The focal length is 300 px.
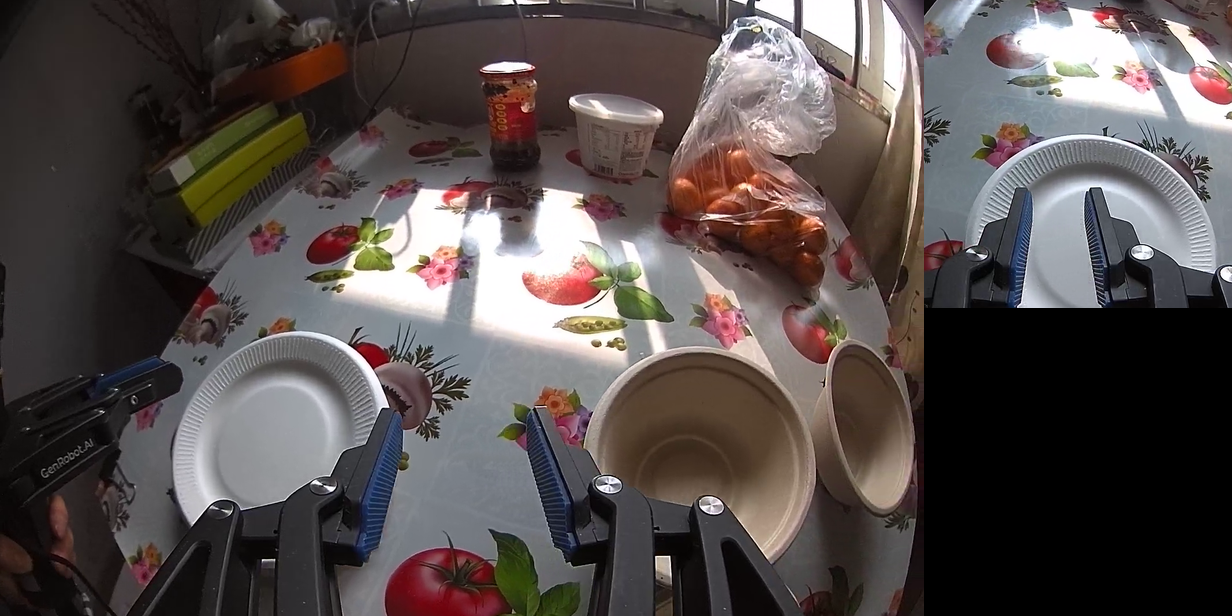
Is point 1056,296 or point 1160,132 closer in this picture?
point 1056,296

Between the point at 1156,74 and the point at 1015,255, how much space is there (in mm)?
296

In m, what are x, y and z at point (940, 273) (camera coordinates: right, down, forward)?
(-0.037, 0.034, 0.071)

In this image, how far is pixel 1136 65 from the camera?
0.334 metres

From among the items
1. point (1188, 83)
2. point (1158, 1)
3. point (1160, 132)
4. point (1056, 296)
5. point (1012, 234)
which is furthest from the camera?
point (1158, 1)

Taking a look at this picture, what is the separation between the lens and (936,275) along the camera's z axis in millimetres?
75

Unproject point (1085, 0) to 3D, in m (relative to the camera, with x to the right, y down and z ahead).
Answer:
(0.015, -0.235, 0.411)

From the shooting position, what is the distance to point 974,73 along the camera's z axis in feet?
0.939

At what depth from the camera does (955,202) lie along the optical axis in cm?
21.1

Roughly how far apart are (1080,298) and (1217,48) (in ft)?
1.316

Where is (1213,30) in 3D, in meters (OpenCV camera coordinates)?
(0.239, -0.205, 0.438)

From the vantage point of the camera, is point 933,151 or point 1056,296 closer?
point 1056,296

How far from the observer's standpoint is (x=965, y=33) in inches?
12.66

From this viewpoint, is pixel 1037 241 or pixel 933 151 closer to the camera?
pixel 1037 241

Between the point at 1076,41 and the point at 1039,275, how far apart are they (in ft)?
0.886

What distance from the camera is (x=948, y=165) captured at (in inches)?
8.91

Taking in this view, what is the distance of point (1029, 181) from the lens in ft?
0.677

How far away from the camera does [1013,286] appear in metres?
0.075

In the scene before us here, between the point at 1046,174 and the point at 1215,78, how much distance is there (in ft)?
0.896

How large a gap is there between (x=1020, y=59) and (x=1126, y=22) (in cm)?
18.1

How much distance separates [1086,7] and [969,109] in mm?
252

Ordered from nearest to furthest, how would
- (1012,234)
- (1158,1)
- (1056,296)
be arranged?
(1012,234), (1056,296), (1158,1)

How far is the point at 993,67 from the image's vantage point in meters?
0.295
